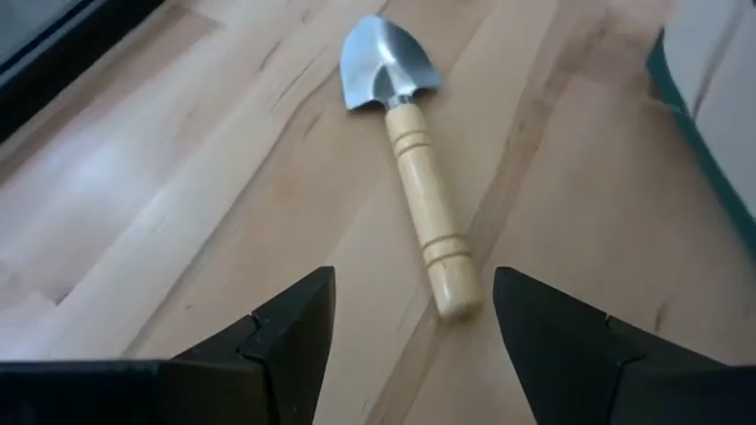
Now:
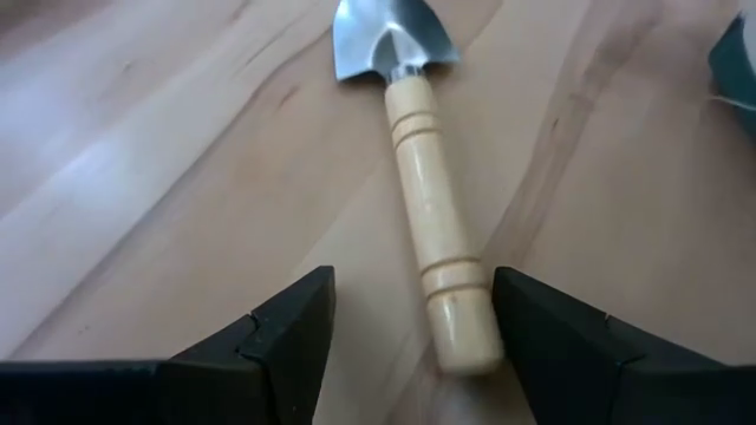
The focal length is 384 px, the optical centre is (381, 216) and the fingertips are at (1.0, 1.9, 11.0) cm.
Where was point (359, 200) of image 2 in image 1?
[371, 205]
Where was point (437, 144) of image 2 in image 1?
[427, 154]
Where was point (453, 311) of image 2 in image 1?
[444, 273]
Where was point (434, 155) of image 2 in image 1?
[425, 163]
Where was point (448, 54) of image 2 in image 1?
[431, 81]
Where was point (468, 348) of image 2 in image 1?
[457, 294]
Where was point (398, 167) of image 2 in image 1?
[400, 174]
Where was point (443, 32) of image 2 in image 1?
[427, 61]
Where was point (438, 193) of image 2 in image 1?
[430, 190]
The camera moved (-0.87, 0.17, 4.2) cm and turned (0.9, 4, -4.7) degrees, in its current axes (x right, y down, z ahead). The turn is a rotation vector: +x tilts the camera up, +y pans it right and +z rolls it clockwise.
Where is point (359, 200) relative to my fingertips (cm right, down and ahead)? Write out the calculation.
In image 1: (371, 205)
Lens distortion: small
With the camera's turn undone = (371, 205) rotated by (-0.9, -4, 4.7) degrees = (345, 209)
Parallax in x = 345 - 359 = -14 px
Pixels from centre = 345 - 381 = -36 px
Depth = (focal length × move right - pixels from centre × move ahead) / parallax = (384 × (-0.87) - (-36) × 4.2) / (-14) = (-334.08 - (-151.2)) / (-14) = -182.88 / (-14) = 13.1 cm
Right of the camera = (x - centre x) × depth / focal length = (359 - 381) × 13.1 / 384 = -0.8 cm
Down from the camera = (y - centre y) × depth / focal length = (200 - 216) × 13.1 / 384 = -0.5 cm
From the fingertips = (right, down, depth) - fingertips = (-0.8, -0.5, 13.1) - (1.0, 1.9, 11.0) = (-1.8, -2.4, 2.1) cm
Would closing now pinch that exact spot? no
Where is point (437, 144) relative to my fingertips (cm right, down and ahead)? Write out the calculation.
In image 1: (427, 154)
Lens distortion: small
With the camera's turn undone = (427, 154) rotated by (-0.9, -4, 4.7) degrees = (405, 163)
Parallax in x = 405 - 437 = -32 px
Pixels from centre = 405 - 381 = 24 px
Depth = (focal length × move right - pixels from centre × move ahead) / parallax = (384 × (-0.87) - 24 × 4.2) / (-32) = (-334.08 - 100.8) / (-32) = -434.88 / (-32) = 13.6 cm
Right of the camera = (x - centre x) × depth / focal length = (437 - 381) × 13.6 / 384 = 2.0 cm
Down from the camera = (y - centre y) × depth / focal length = (144 - 216) × 13.6 / 384 = -2.5 cm
From the fingertips = (right, down, depth) - fingertips = (2.0, -2.5, 13.6) - (1.0, 1.9, 11.0) = (1.0, -4.4, 2.6) cm
Would closing now pinch that exact spot? no
